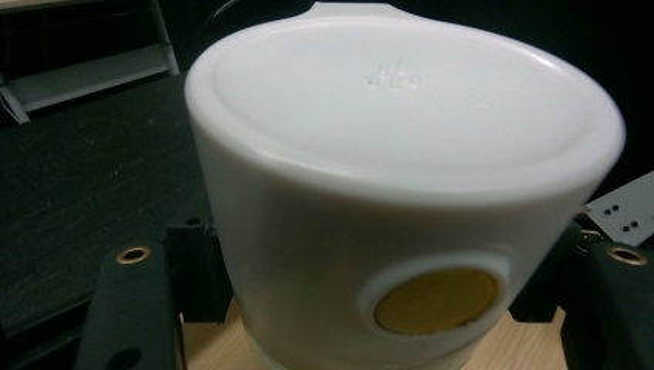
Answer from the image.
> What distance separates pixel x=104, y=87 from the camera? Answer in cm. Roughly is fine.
It's 170 cm away.
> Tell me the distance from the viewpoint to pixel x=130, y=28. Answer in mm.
Depth: 1689 mm.
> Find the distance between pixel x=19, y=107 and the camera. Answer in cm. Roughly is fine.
The camera is 151 cm from pixel x=19, y=107.
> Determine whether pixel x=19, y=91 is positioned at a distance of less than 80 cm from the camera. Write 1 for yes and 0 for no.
0
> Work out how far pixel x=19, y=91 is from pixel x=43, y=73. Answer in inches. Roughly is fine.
Looks like 5 in.
